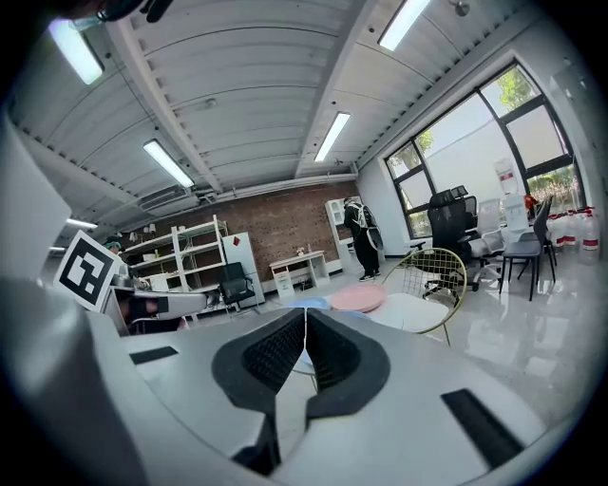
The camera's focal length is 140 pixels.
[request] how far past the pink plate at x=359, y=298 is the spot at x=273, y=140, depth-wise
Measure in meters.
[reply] 1.64 m
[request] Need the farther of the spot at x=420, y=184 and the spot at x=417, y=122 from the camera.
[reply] the spot at x=420, y=184
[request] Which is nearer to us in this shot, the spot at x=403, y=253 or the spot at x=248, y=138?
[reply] the spot at x=248, y=138
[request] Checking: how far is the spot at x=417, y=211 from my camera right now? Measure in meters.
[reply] 2.71 m
